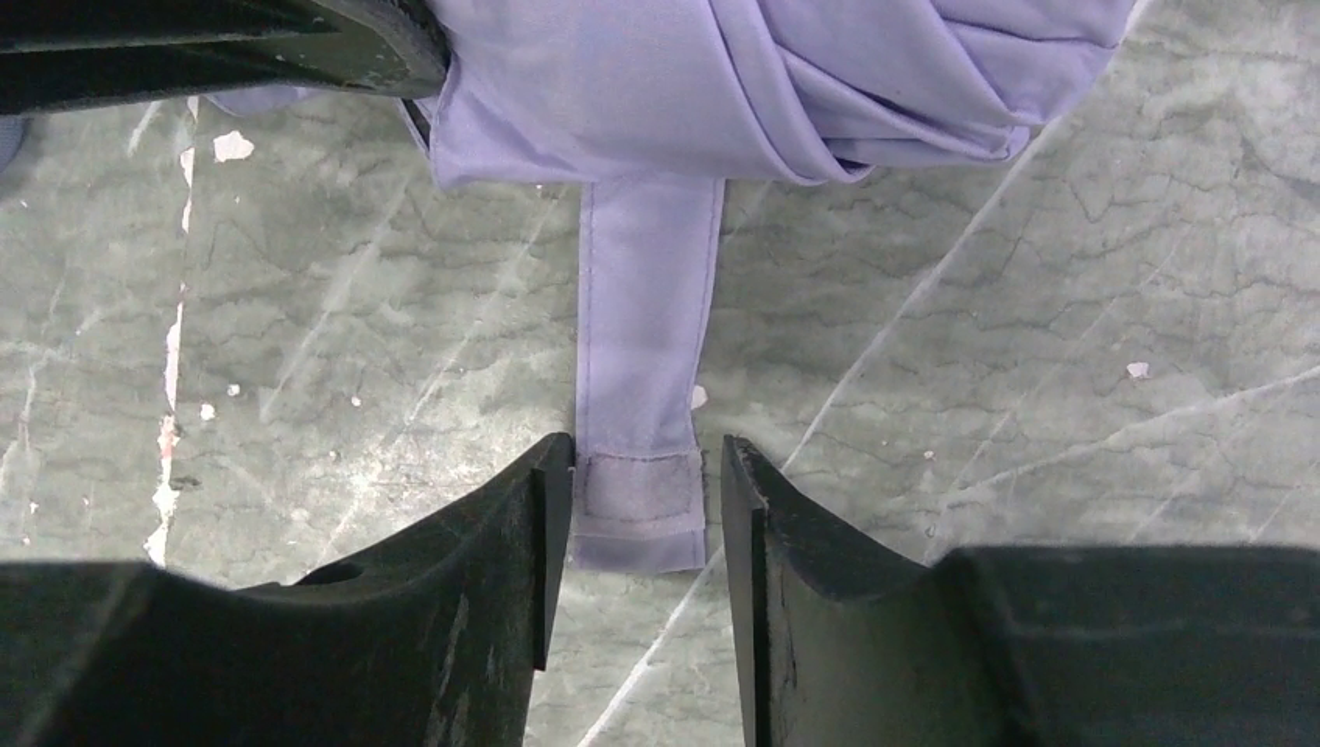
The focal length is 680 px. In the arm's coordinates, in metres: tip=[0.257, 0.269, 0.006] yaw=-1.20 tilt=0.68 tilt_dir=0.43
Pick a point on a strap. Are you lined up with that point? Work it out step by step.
Strap: pixel (646, 312)
Where the gripper would land, going straight down: (646, 455)
Error right in the picture ≈ 0.001 m
Error up in the picture ≈ 0.032 m
Picture right, in the arm's axes = (cos(yaw), sin(yaw)) = (cos(-1.20), sin(-1.20)) = (0.362, -0.932)
Picture up, in the arm's axes = (-sin(yaw), cos(yaw)) = (0.932, 0.362)
Move = error right × picture right + error up × picture up = 0.001 × (0.362, -0.932) + 0.032 × (0.932, 0.362) = (0.030, 0.011) m
New position = tip + move = (0.257, 0.269) + (0.030, 0.011) = (0.287, 0.280) m
Distance to move = √(0.030² + 0.011²) = 0.032 m
Lined up (within 0.02 m)? 0.032 ≥ 0.02, so no
